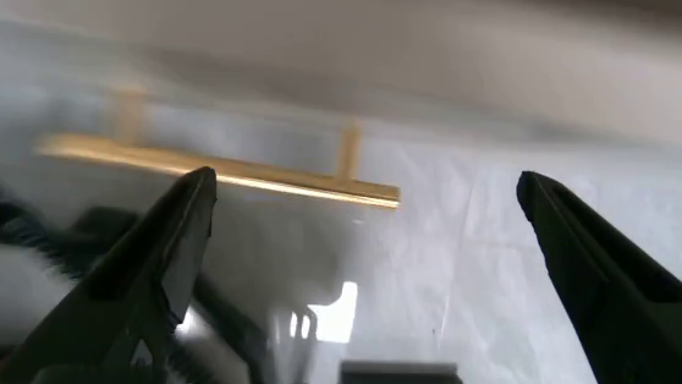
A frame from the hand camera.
Camera-to-point at (243, 219) range? (Unit: metres)
0.236 m
Please tell me the depth of the point at (238, 237) as seen from the camera. (Unit: metres)
0.241 m
Given 0.2 m, is the point at (322, 166) nearer the camera than that? Write 1 for yes and 0 for no.
0
What's the straight distance from the point at (289, 219) over to the point at (322, 166)? (Unit: metres)
0.037 m
Please estimate how far the point at (238, 237) lies from the point at (422, 177). (Unit: metres)
0.116 m
In this picture, how far from the camera is the point at (405, 217)? (Unit: metres)
0.248 m
What is the distance between the camera and the point at (422, 177)? (Unit: metres)
0.242 m
Give me the depth of the point at (289, 219). (Unit: metres)
0.241 m
